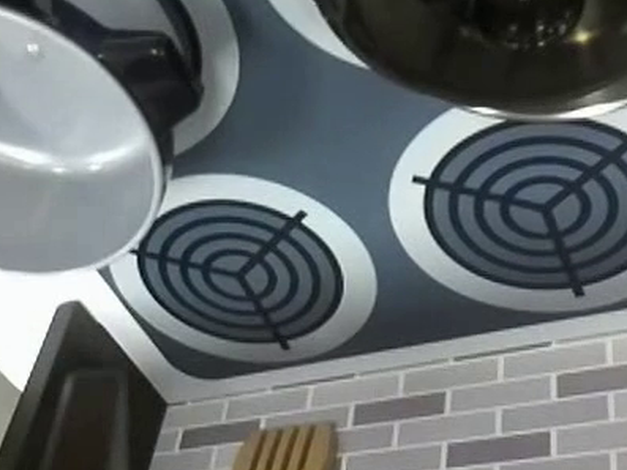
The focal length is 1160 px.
From where this photo was taken, how far away is the stover near (307, 120), in centimetres? No need to be exact. 44 cm
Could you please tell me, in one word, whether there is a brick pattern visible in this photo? Yes
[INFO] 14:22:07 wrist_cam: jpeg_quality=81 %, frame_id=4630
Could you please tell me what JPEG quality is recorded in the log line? The log line records a JPEG quality of 81 %.
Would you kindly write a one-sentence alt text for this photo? A tilted view of a grey stovetop with coil-style burners, cookware at the top and left, and a grey brick pattern below.
Report the point-to-point distance between the stover near (307, 120) and the spot at (255, 365). Answer in centimetres. No need to be exact. 15 cm
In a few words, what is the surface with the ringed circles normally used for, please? Heating and cooking food
